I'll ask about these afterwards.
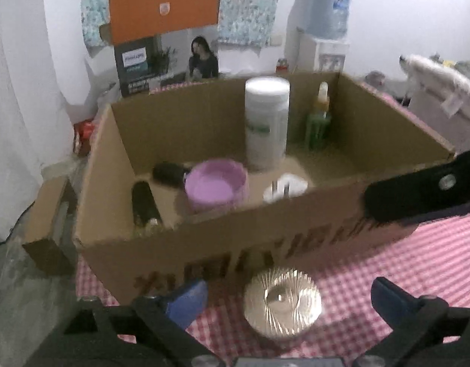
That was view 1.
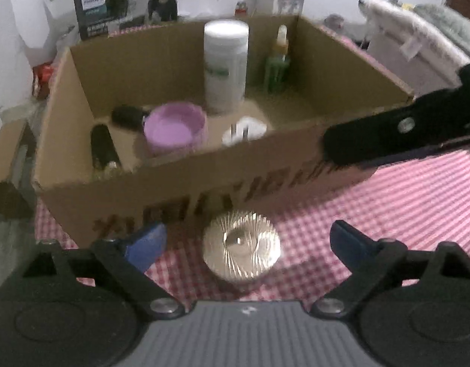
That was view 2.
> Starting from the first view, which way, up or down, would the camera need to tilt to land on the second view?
down
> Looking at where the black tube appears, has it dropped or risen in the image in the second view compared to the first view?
risen
